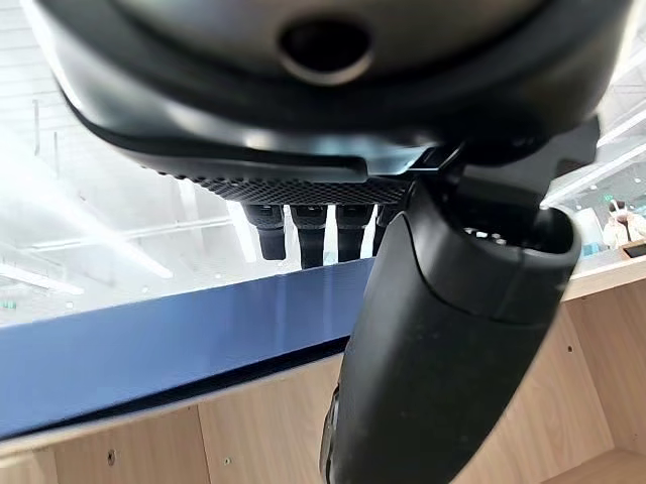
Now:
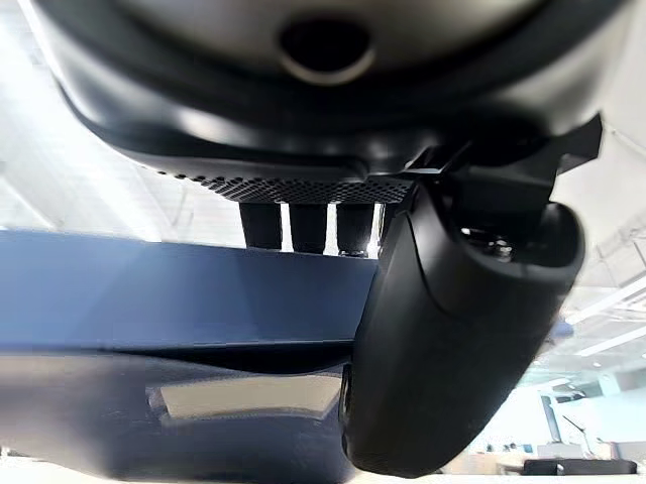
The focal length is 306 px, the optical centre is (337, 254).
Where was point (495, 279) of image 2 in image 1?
on the gripper
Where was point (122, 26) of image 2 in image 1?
on the gripper
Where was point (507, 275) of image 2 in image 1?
on the gripper
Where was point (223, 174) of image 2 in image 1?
on the gripper
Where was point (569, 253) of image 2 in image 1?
on the gripper
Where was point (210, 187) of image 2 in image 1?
on the gripper
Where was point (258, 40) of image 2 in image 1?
on the gripper
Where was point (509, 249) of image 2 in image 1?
on the gripper
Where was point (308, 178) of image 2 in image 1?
on the gripper
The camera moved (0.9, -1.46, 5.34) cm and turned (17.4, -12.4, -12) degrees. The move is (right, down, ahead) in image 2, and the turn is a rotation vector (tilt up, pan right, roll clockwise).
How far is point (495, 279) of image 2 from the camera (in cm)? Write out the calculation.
Same point in image 1: it moves with the camera, so can't triangulate
Estimated depth ≈ 4.8 cm
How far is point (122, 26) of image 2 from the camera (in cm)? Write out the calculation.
Same point in image 1: it moves with the camera, so can't triangulate
Estimated depth ≈ 4.0 cm
